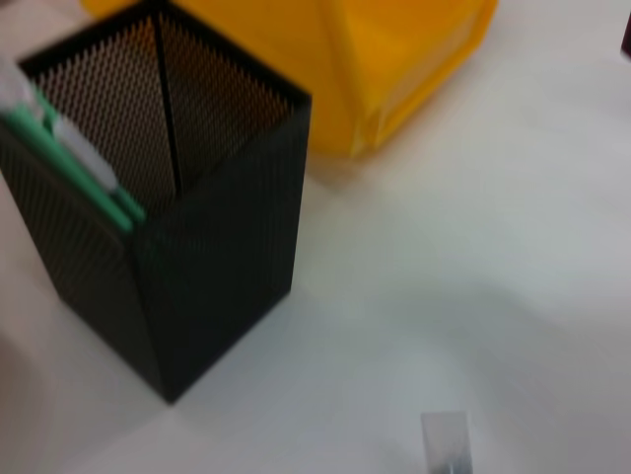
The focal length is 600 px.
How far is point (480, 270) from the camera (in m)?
0.283
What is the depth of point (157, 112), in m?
0.237
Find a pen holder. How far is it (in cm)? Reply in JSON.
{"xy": [188, 248], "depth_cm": 17.2}
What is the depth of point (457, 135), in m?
0.334
